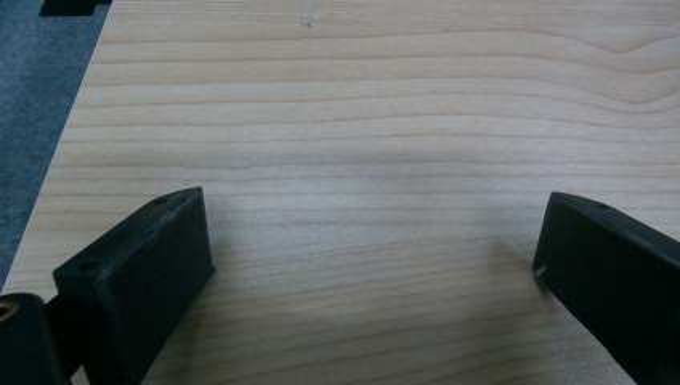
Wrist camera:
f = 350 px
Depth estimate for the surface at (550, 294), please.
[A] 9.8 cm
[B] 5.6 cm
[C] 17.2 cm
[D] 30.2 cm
[A] 9.8 cm
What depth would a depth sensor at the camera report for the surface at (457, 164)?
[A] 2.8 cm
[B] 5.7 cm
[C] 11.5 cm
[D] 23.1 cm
[C] 11.5 cm
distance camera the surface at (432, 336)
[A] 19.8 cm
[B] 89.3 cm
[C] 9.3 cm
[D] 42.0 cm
[C] 9.3 cm
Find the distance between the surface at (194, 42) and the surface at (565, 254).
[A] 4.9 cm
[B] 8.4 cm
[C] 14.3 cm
[C] 14.3 cm
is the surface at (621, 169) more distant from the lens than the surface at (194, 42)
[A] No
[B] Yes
[A] No
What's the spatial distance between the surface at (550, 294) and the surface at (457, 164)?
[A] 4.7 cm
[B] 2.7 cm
[A] 4.7 cm
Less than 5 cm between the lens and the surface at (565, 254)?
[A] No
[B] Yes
[A] No
